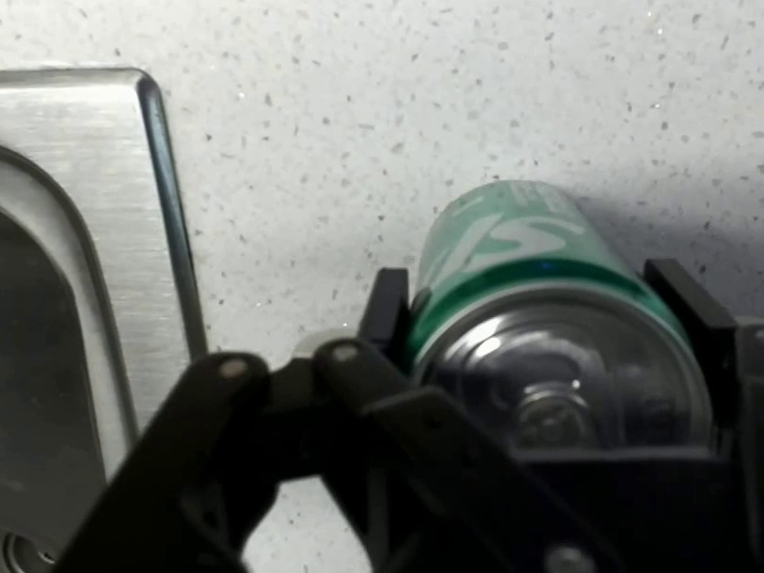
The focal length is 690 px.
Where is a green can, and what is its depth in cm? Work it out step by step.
Location: (549, 339)
Endpoints: (413, 313), (673, 316)
Size in the image = √((673 - 413)² + (316 - 313)²) = 260 px
Physical size ≈ 5.0 cm
Depth = focal length × physical size / size in the image = 690 × 5.0 / 260 = 13.3 cm
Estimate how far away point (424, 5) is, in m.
0.207
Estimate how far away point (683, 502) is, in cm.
8.5
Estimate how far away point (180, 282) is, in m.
0.237
